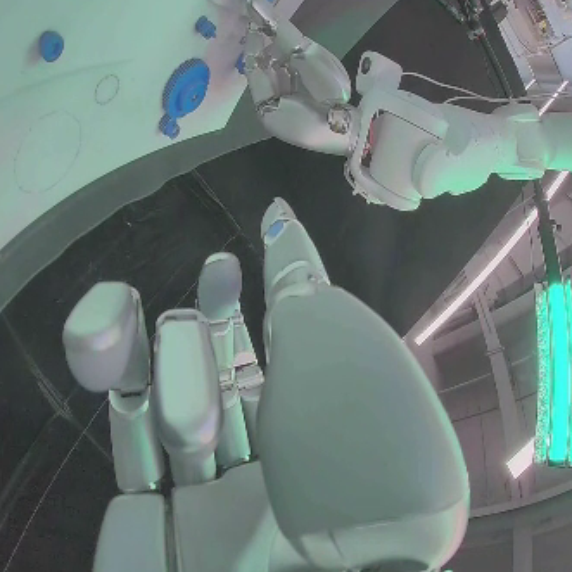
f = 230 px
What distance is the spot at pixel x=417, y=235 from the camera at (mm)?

Roughly 1082 millimetres

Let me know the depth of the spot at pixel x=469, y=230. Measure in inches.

Roughly 41.3 inches

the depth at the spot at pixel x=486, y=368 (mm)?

Roughly 2045 millimetres

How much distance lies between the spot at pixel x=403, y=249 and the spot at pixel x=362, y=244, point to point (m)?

Roughly 0.228 metres

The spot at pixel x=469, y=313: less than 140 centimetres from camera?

No

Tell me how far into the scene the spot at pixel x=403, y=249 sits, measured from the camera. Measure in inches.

Roughly 43.6 inches

